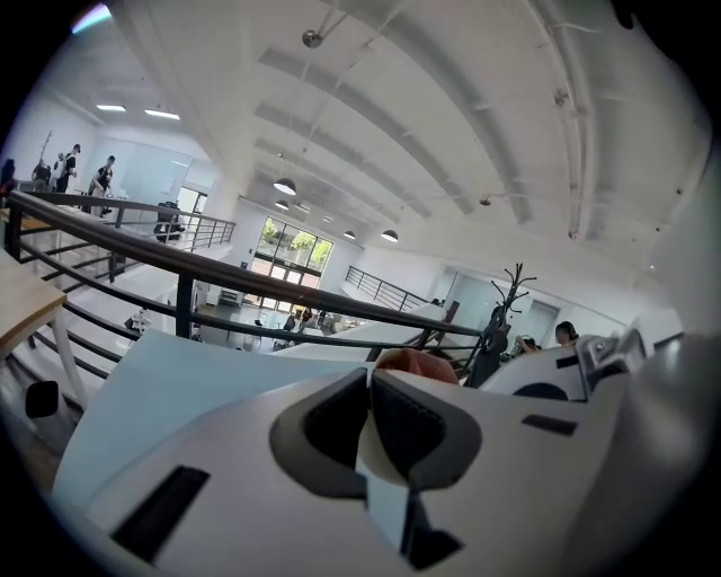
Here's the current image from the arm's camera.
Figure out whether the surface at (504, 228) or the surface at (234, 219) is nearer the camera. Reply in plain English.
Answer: Of the surface at (234, 219) and the surface at (504, 228), the shallower in depth is the surface at (504, 228).
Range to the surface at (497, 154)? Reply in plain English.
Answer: From the viewpoint of this photo, the surface at (497, 154) is 1.79 m away.
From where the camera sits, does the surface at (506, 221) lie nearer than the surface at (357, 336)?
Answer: No.
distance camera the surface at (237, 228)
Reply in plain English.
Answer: The surface at (237, 228) appears at a camera distance of 5.72 m.
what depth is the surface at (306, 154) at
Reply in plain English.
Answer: Seen from the camera, the surface at (306, 154) lies at a depth of 3.84 m.
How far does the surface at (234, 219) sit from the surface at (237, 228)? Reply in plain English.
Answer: The distance of the surface at (237, 228) from the surface at (234, 219) is about 0.37 m.
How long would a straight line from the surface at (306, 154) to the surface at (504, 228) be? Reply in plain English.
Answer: A string stretched from the surface at (306, 154) to the surface at (504, 228) would measure 5.47 m.
